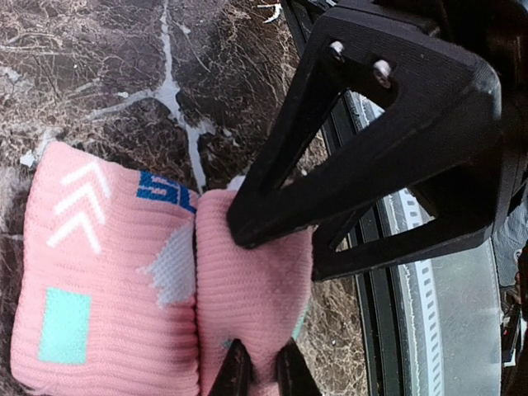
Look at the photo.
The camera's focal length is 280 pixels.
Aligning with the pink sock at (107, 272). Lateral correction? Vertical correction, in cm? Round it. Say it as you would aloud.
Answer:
left: five centimetres and up: three centimetres
